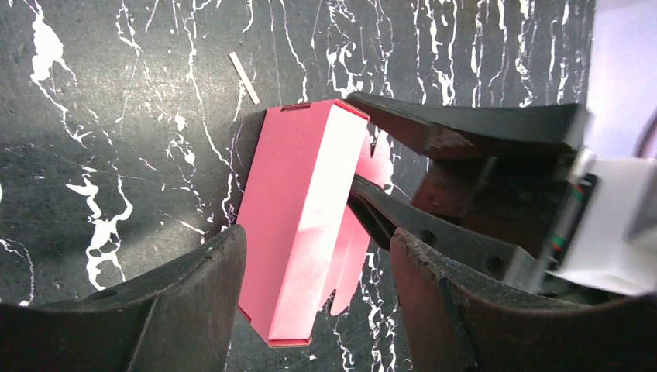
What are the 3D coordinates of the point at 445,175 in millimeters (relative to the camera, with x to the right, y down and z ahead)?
(78, -9, 212)

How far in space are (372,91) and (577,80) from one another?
454mm

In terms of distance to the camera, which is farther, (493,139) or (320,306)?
(320,306)

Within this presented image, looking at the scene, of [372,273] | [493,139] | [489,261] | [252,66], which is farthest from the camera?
[372,273]

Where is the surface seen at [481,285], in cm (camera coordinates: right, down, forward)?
(3.7, 2.3, 7.8)

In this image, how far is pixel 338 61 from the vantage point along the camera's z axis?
26.1 centimetres

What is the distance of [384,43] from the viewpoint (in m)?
0.286

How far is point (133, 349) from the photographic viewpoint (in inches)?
2.38

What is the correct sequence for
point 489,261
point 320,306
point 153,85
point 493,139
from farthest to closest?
1. point 320,306
2. point 153,85
3. point 493,139
4. point 489,261

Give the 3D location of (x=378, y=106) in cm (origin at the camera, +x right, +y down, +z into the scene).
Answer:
(3.2, -4.8, 19.3)

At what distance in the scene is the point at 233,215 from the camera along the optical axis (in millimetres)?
229

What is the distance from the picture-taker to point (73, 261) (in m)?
0.179

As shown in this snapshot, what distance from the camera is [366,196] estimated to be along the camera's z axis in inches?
7.22

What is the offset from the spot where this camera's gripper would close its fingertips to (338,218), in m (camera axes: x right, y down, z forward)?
(0.011, -0.002, 0.028)

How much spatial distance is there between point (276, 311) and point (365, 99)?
0.126m

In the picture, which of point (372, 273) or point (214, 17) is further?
point (372, 273)

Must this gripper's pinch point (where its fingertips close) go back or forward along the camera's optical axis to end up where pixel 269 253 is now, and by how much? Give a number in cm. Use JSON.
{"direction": "forward", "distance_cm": 3.2}

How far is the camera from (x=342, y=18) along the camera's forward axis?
10.14 inches

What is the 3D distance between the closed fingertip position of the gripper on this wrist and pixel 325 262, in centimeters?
3.4

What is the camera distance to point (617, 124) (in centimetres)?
56.5

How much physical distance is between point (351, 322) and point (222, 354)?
0.707ft

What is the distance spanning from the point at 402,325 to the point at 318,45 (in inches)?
11.33

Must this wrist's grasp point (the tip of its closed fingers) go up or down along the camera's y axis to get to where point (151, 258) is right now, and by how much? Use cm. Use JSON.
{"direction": "down", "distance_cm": 2.4}

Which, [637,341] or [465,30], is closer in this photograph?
[637,341]

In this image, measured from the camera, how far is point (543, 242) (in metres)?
0.144

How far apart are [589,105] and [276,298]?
676 mm

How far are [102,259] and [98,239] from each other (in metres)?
0.012
